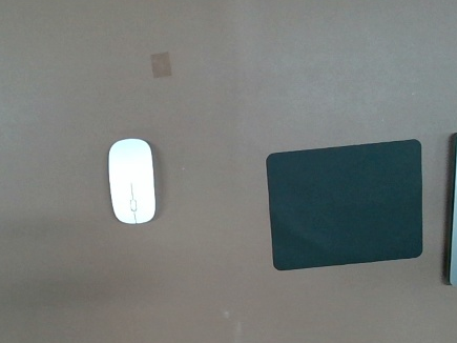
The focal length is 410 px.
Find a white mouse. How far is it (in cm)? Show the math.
Location: (130, 157)
Endpoints: (129, 139), (134, 224)
Apparent size = √((134 − 129)² + (224 − 139)²) = 85 px
Physical size ≈ 11.4 cm
Depth = focal length × physical size ÷ apparent size = 410 × 11.4 ÷ 85 = 55.0 cm
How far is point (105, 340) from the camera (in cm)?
58.3
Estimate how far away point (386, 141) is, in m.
0.537
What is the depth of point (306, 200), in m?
0.551
